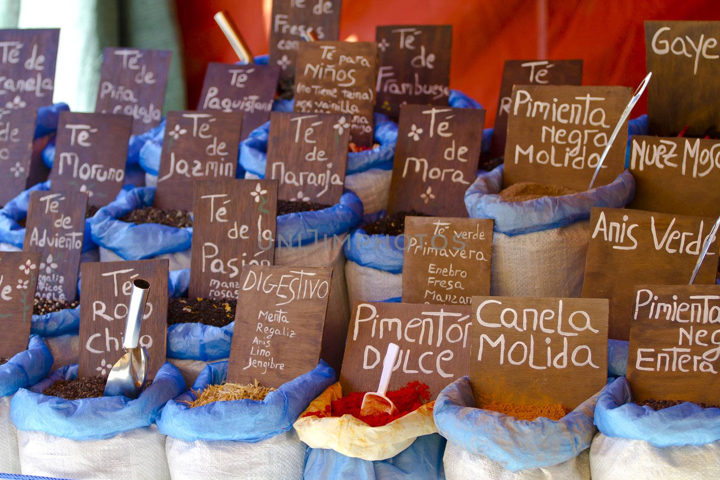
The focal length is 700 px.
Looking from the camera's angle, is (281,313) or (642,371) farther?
(281,313)

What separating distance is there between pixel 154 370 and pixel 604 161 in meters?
1.30

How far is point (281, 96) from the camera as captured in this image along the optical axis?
8.77ft

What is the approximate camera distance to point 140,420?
1534 millimetres

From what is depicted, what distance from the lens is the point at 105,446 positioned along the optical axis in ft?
5.00

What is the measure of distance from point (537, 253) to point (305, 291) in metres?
0.58

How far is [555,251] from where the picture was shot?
1729mm

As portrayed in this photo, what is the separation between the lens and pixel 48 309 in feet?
6.37

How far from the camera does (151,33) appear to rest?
3.19m

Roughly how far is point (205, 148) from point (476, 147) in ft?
2.79

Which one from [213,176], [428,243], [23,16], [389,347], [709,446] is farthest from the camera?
[23,16]

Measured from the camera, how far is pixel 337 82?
238 centimetres

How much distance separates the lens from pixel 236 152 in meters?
2.21

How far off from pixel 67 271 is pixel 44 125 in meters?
0.86

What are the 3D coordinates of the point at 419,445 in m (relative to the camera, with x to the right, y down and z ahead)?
(0.12, 0.43, 1.45)

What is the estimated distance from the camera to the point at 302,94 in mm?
2404

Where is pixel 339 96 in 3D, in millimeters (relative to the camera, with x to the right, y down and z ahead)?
(-69, -487, 2377)

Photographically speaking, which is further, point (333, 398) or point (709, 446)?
point (333, 398)

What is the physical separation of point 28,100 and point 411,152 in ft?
4.98

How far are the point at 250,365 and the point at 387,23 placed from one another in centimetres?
196

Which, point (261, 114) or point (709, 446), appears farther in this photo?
point (261, 114)

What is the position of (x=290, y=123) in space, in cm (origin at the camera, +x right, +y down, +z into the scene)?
(-22, -36, 218)

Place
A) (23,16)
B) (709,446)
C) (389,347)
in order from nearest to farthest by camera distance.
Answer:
(709,446) → (389,347) → (23,16)
